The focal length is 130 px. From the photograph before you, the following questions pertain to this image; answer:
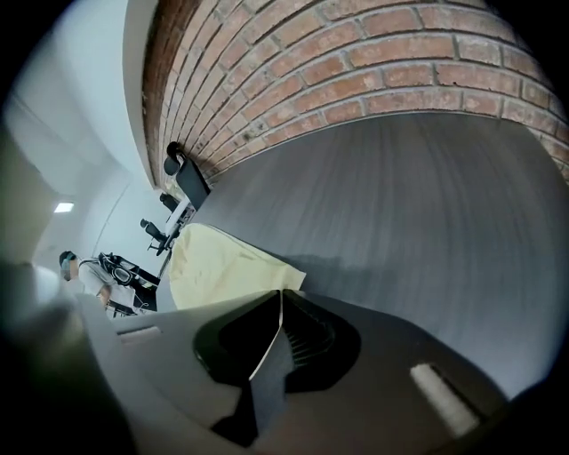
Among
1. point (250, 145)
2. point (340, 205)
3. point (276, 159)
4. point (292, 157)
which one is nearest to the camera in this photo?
point (340, 205)

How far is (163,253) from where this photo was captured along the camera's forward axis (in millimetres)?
2942

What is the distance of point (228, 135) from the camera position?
1.673 feet

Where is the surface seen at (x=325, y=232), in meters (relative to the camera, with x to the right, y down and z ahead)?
(0.057, 0.011, 0.174)

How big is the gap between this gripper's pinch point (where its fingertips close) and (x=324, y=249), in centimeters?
8.4

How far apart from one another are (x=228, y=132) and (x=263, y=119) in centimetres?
20.4

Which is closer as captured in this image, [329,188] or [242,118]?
[329,188]

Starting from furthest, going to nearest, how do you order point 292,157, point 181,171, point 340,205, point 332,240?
1. point 181,171
2. point 292,157
3. point 340,205
4. point 332,240

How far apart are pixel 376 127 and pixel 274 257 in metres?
0.34

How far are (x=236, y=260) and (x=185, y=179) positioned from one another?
0.96 m

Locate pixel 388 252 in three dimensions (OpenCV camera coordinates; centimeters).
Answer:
(10.9, 3.0, 11.7)

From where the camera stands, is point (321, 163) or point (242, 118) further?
point (242, 118)

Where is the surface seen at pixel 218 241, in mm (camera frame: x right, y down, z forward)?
(-151, 41, 295)

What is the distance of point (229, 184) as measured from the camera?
0.54 meters

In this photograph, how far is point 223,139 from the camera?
1.780ft

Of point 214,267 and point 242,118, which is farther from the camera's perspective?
point 242,118

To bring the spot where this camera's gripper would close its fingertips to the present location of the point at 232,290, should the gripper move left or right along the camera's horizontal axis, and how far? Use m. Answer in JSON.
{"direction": "left", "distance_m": 0.080}

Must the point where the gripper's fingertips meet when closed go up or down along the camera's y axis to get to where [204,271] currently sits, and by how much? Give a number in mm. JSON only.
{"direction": "down", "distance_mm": 56}

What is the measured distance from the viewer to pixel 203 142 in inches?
24.09

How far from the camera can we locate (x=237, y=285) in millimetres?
208

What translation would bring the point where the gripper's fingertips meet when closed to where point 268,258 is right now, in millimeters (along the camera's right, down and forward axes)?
(-14, -1, 93)

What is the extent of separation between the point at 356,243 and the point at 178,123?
95.1 cm

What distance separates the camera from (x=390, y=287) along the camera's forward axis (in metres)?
0.10

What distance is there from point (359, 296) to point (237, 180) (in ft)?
1.71

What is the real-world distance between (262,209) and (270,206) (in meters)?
0.02

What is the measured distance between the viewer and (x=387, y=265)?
0.365 ft

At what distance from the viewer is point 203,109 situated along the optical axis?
41.0cm
